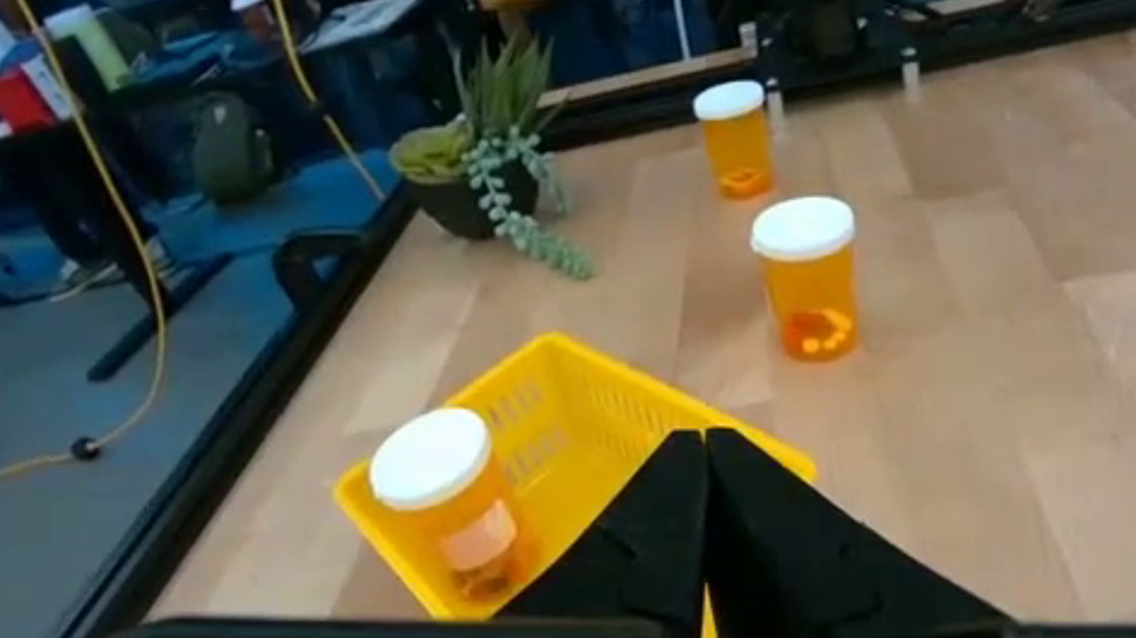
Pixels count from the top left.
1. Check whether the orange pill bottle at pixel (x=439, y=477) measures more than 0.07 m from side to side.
No
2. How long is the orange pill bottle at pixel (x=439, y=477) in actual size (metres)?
0.071 m or so.
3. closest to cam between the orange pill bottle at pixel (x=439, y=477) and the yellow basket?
The nearer one is the orange pill bottle.
